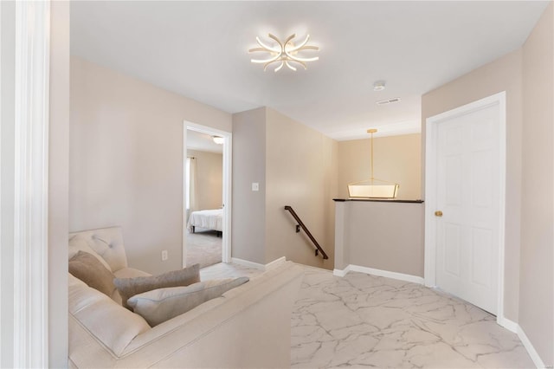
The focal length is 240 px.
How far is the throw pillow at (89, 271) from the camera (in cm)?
143.1
